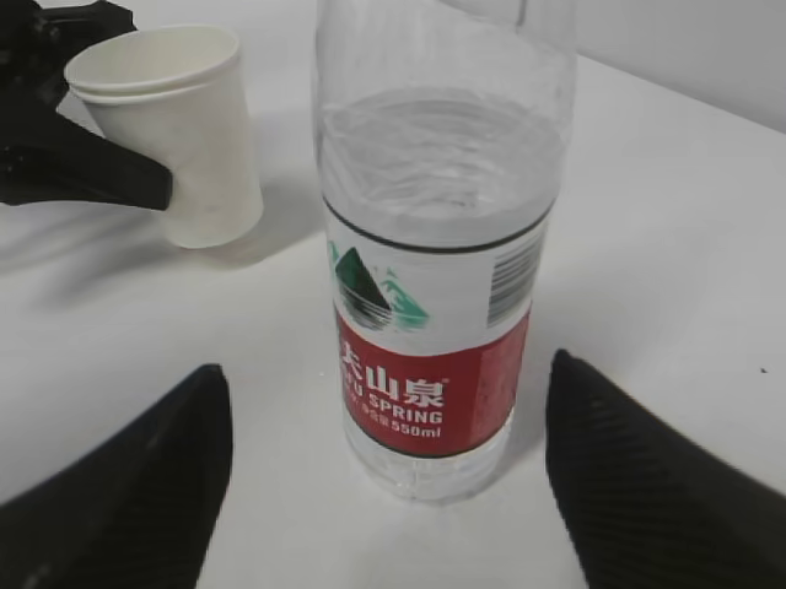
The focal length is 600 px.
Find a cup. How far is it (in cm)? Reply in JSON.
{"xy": [162, 92], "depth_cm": 25.1}
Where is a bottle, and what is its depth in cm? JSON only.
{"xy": [446, 152], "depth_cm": 13.1}
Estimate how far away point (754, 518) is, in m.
0.068
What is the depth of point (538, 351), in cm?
28.1
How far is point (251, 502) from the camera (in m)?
0.227
